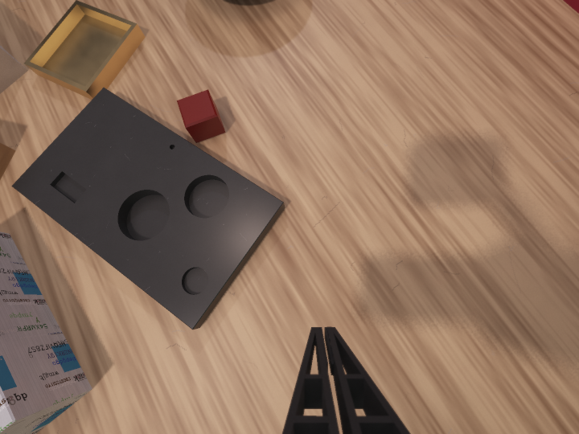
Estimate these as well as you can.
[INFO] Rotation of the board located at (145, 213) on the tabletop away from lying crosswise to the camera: 34 deg
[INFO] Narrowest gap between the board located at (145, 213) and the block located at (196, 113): 5 mm
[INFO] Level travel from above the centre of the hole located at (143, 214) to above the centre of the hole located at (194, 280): 66 mm
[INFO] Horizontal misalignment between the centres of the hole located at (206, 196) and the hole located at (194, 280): 63 mm
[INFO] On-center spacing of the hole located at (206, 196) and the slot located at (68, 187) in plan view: 112 mm
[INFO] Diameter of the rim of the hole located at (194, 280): 19 mm
